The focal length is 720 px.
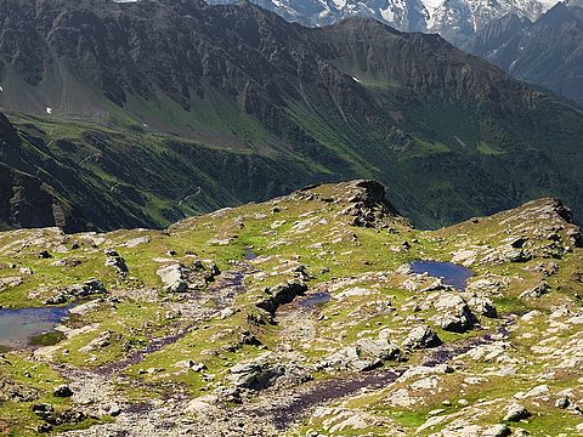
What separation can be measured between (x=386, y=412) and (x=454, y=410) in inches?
253

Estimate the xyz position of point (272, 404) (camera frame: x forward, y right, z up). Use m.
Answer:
(79.77, -2.20, -20.77)

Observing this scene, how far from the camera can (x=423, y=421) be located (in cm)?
6896

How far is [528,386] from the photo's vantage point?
7644 cm

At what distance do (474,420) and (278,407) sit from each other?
22.8 m

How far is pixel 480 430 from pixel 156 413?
1292 inches

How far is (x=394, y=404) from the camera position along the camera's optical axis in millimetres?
73479

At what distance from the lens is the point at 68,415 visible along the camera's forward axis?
231ft

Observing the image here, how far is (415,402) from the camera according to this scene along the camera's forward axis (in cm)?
7342

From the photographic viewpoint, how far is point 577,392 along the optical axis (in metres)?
71.2

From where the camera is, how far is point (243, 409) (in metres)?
77.5

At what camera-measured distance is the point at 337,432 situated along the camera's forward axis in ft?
219

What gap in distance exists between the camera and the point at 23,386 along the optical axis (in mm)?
75129

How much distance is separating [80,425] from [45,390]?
10377 mm

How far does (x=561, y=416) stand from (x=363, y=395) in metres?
22.7

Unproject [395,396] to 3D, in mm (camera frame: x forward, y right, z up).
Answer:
(75906, 10644, -18580)

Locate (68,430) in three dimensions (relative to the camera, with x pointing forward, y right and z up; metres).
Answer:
(67.99, -21.65, -20.63)
